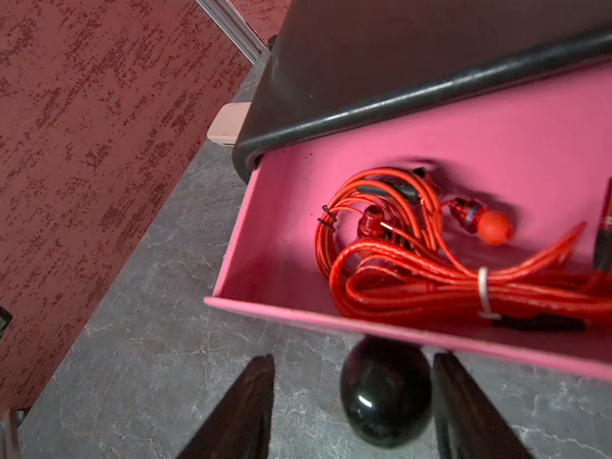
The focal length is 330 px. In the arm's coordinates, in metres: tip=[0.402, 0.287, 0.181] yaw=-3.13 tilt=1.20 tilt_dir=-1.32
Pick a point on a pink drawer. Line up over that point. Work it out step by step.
Pink drawer: pixel (527, 143)
Where the gripper would land: (348, 374)
Offset right in the image ≈ 0.066 m
Offset up in the image ≈ 0.062 m
Image right, in the arm's axes = (cos(yaw), sin(yaw)) = (cos(-3.13), sin(-3.13)) = (-1.000, -0.012)
Image up, in the arm's axes = (-sin(yaw), cos(yaw)) = (0.012, -1.000)
Move = offset right × image right + offset up × image up = 0.066 × (-1.000, -0.012) + 0.062 × (0.012, -1.000) = (-0.065, -0.063) m
Target = tip + move = (0.402, 0.287) + (-0.065, -0.063) = (0.337, 0.224) m
Distance to move = √((-0.065)² + (-0.063)²) = 0.091 m
Lined up to begin with (within 0.02 m)? 0.091 ≥ 0.02, so no
